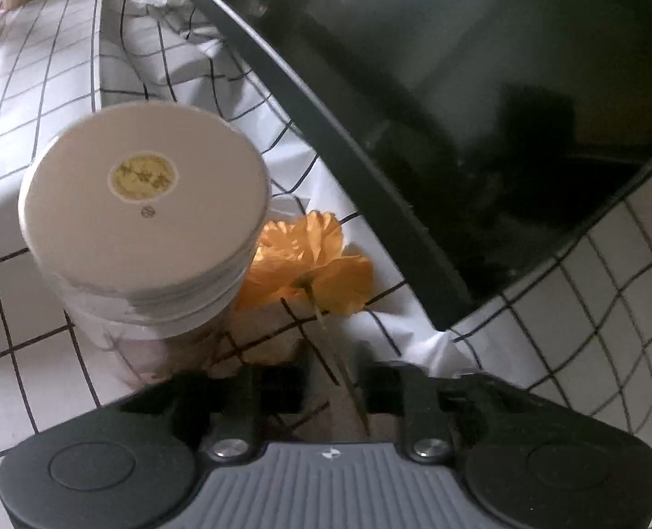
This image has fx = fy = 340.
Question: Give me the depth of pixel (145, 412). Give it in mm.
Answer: 66 millimetres

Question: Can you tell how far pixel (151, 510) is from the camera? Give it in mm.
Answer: 36 millimetres

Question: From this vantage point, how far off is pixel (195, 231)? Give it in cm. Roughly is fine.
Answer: 8 centimetres

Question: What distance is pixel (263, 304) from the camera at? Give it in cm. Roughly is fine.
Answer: 16 centimetres

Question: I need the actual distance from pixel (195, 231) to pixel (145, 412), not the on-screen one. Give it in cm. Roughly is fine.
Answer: 5 centimetres

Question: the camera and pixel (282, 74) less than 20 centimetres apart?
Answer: Yes

